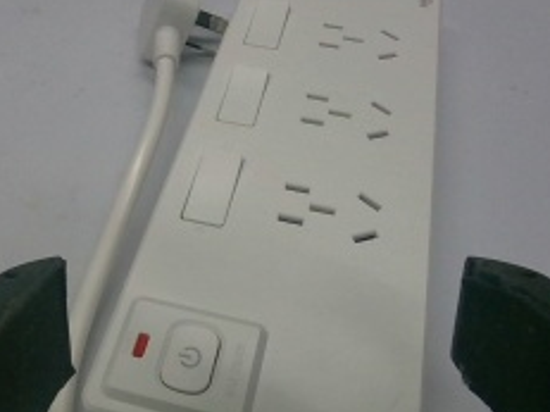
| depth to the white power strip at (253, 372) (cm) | 13.4 |
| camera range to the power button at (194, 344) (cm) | 13.7 |
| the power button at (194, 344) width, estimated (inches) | 0.5 |
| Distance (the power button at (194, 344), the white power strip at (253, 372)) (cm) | 1.7 |
